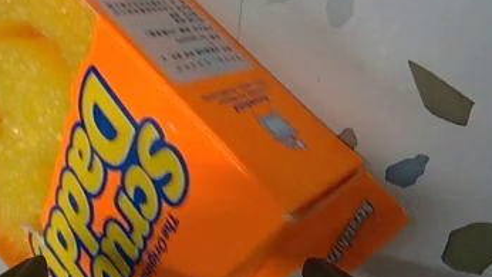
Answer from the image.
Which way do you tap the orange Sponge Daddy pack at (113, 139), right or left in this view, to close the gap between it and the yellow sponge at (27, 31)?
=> left
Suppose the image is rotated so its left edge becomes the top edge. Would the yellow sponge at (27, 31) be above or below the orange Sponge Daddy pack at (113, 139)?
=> above
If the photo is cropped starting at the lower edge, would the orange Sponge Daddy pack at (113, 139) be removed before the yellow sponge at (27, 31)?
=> yes
